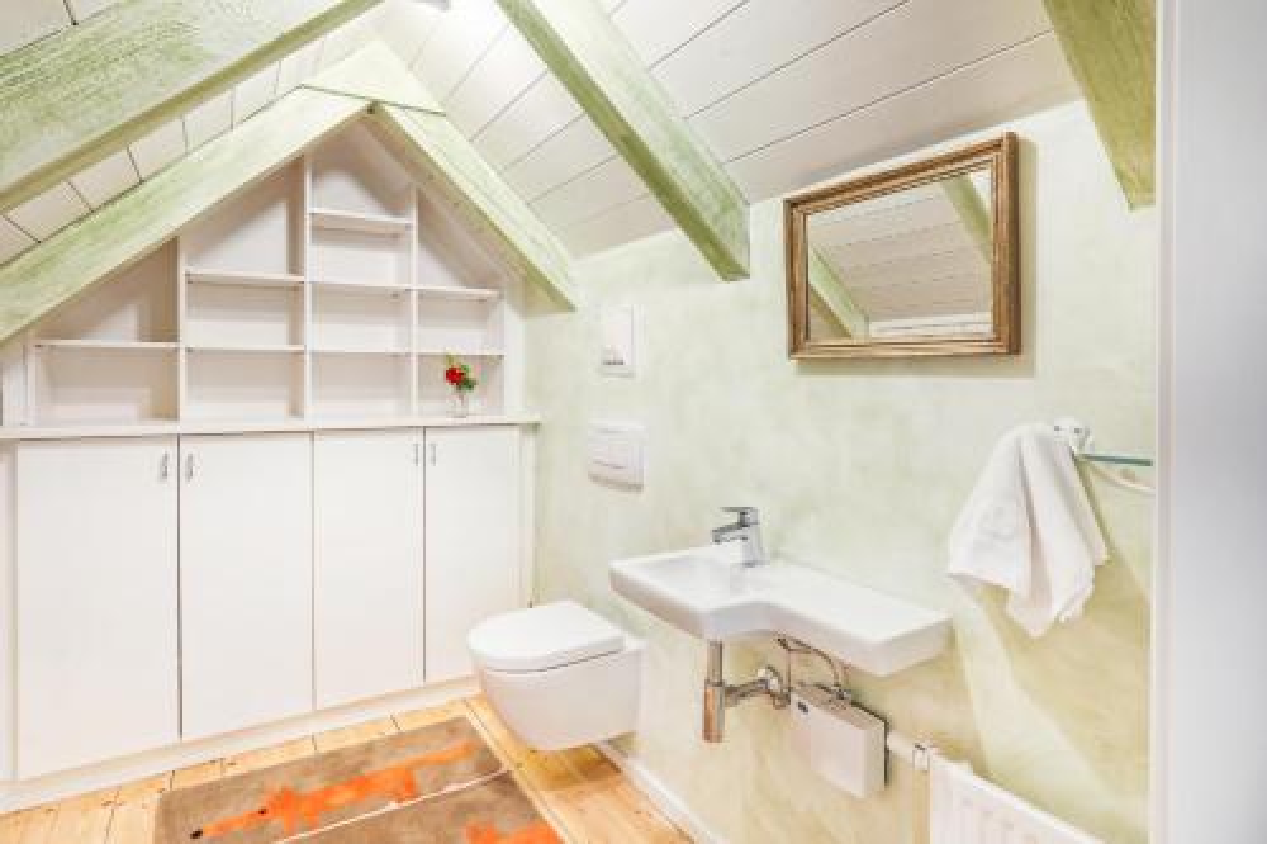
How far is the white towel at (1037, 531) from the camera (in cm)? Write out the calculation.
Edges: (1048, 425), (964, 580)
Real span ≈ 28.0 cm
Apparent span = √((1048 − 964)² + (580 − 425)²) = 176 px
Focal length ≈ 730 px
Distance from the camera = focal length × real span ÷ apparent span = 730 × 28.0 ÷ 176 = 116.1 cm
